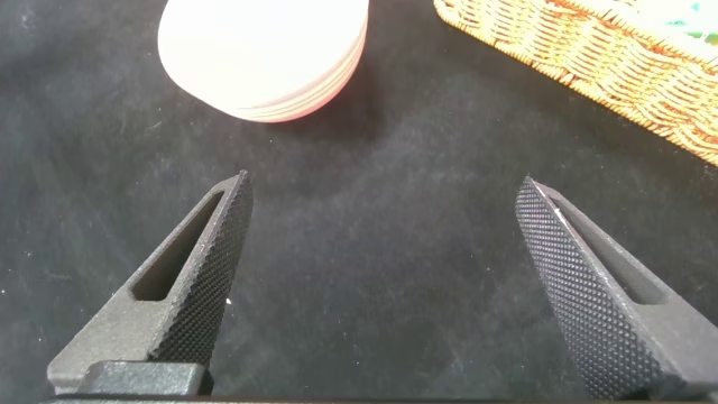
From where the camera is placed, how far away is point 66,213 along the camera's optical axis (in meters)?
0.309

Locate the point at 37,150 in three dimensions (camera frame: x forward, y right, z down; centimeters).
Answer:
(33.9, -30.0, -5.2)

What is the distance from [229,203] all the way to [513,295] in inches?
7.22

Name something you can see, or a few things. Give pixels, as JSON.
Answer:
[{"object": "pink bowl", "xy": [264, 51]}]

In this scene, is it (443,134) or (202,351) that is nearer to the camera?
(202,351)

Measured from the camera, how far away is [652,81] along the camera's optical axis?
21.0 cm

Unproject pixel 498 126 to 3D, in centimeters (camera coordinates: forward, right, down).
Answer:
(25.9, 10.1, -5.7)

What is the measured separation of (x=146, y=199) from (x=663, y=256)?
1.200ft

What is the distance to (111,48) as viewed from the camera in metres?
0.367

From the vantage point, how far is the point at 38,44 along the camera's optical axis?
39.0 centimetres

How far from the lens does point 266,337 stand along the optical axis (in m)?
0.244

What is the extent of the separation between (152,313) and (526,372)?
204 millimetres

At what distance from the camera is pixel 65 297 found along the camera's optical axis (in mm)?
283

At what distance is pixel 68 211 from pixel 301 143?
0.694 ft

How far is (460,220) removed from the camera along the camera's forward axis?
0.243 metres

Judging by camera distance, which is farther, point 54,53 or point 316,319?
point 54,53

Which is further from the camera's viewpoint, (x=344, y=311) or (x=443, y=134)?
(x=443, y=134)

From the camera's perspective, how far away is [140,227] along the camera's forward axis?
11.45 inches
